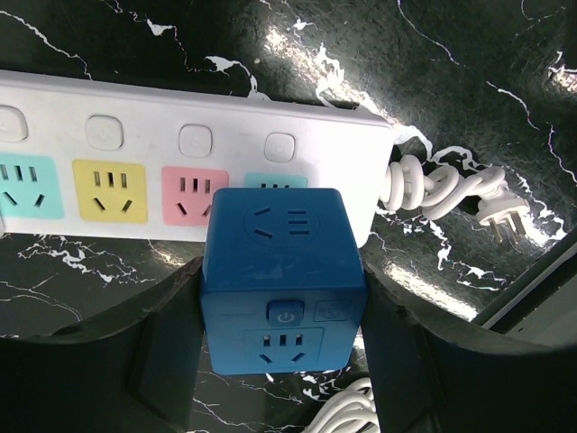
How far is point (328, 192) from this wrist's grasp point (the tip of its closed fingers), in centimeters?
3.8

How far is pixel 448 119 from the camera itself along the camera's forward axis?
0.21 m

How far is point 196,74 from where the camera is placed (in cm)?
18.5

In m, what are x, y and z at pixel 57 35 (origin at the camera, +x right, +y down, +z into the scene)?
(-0.113, -0.089, 0.169)

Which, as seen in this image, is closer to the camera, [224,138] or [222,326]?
[222,326]

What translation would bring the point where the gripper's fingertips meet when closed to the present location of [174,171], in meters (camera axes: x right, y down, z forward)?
(-0.056, -0.044, 0.028)

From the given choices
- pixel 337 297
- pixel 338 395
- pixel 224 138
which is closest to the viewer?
pixel 337 297

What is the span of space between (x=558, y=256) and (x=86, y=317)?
0.37 m

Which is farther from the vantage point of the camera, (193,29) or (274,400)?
(274,400)

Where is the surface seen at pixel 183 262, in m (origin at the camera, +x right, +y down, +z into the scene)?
(-0.073, 0.029, 0.240)

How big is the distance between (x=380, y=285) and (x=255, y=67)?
0.443ft

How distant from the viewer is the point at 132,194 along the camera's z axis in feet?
0.59

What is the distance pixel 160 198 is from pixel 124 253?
0.07 meters

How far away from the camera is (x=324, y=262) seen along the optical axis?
4.98 inches

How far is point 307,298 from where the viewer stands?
4.74 inches

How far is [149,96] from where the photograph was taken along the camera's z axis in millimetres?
162

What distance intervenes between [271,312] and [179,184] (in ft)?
0.31

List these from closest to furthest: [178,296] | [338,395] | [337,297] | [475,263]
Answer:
[178,296], [337,297], [475,263], [338,395]

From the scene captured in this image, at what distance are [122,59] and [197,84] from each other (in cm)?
3.9

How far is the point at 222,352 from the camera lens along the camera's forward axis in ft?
0.44

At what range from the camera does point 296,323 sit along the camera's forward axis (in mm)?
126

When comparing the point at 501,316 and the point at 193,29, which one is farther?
the point at 501,316

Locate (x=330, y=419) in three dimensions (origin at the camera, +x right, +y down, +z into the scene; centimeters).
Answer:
(3.7, 17.9, 31.4)

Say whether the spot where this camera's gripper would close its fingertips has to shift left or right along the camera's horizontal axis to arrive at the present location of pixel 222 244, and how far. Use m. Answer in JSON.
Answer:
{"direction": "left", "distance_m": 0.023}

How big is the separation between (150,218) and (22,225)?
0.07m

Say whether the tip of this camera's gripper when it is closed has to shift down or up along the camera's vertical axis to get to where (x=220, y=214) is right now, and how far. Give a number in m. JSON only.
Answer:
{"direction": "up", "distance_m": 0.022}

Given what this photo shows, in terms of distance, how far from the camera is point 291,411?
336mm
